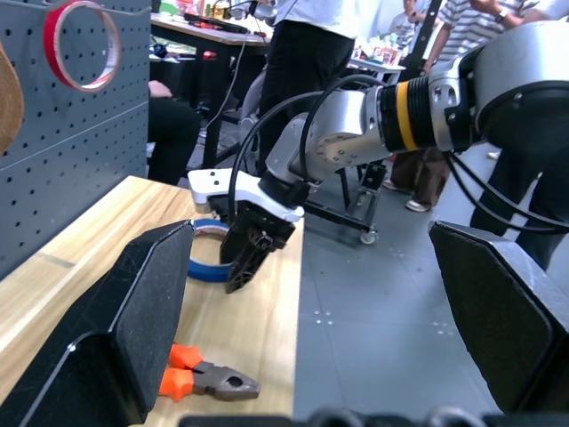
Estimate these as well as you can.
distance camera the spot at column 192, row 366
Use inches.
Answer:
11.1 in
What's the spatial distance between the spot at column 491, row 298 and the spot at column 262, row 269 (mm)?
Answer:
358 mm
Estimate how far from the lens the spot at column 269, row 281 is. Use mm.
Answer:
406 mm
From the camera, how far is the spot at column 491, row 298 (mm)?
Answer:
75 mm
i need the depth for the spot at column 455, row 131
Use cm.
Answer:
27.5 cm
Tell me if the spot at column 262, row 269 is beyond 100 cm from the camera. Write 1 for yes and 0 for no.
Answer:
0
